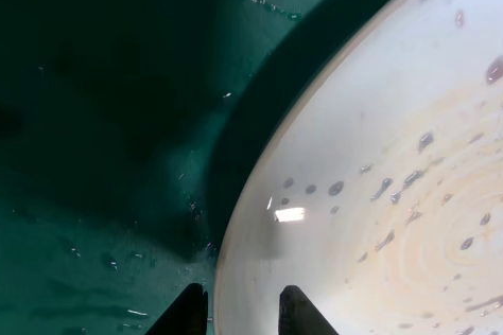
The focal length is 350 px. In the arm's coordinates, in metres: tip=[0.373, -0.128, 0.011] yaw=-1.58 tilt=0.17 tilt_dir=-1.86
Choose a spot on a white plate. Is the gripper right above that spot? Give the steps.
White plate: at (436, 112)
Spot straight below the gripper: (234, 270)
Offset right in the picture ≈ 0.055 m
Offset up in the picture ≈ 0.048 m
Picture right, in the arm's axes = (cos(yaw), sin(yaw)) = (cos(-1.58), sin(-1.58)) = (-0.009, -1.000)
Picture up, in the arm's axes = (-sin(yaw), cos(yaw)) = (1.000, -0.009)
Move = offset right · picture right + offset up · picture up = 0.055 · (-0.009, -1.000) + 0.048 · (1.000, -0.009) = (0.048, -0.055) m
Goal = tip + move = (0.373, -0.128) + (0.048, -0.055) = (0.421, -0.183) m
Distance to move = √(0.048² + (-0.055)²) = 0.073 m
Lined up (within 0.02 m)? 0.073 ≥ 0.02, so no
